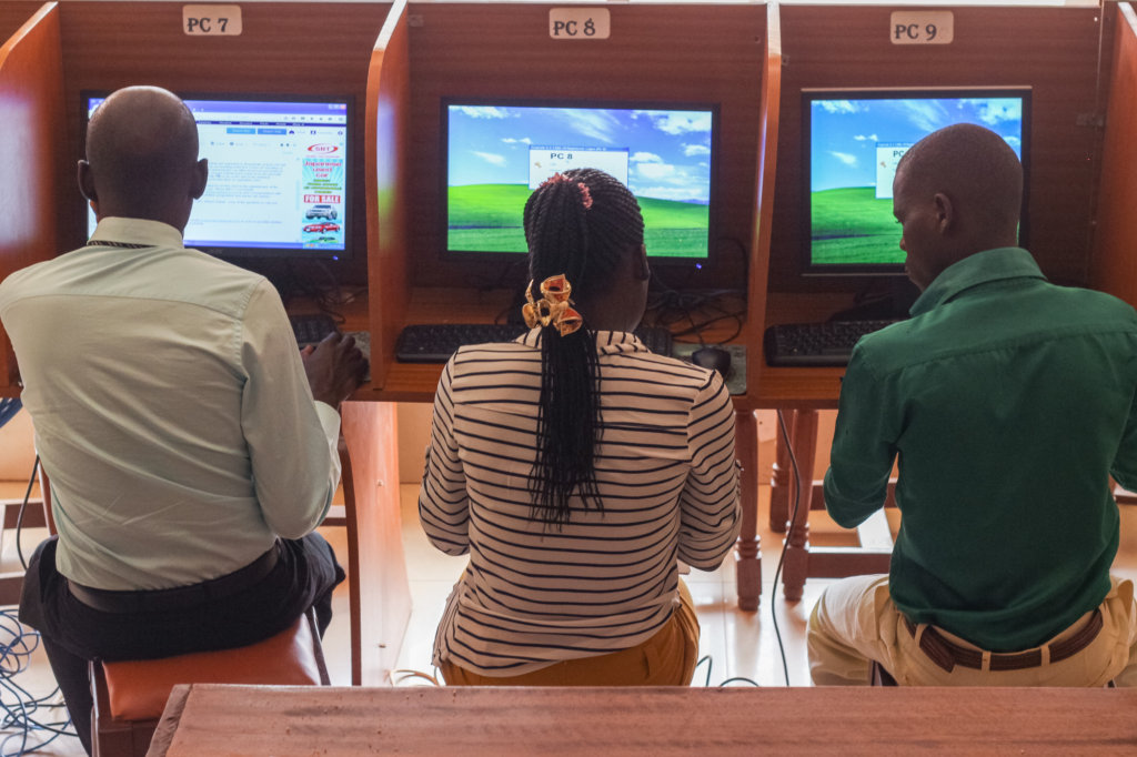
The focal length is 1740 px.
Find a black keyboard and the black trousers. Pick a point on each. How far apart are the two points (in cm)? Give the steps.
Black keyboard: pixel (481, 334), depth ≈ 300.6 cm
Black trousers: pixel (170, 626), depth ≈ 243.4 cm
Gap in the image plane ≈ 58.6 cm
Depth gap = 300.6 − 243.4 = 57.2 cm
Distance = √(gap in the image plane² + depth gap²) = √(58.6² + 57.2²) = 81.9 cm
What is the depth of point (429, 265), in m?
3.38
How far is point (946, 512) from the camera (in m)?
2.30
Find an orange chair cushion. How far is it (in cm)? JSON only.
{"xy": [211, 668], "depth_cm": 243.5}
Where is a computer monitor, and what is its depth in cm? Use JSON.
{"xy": [566, 142], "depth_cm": 319.0}
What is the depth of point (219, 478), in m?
2.40
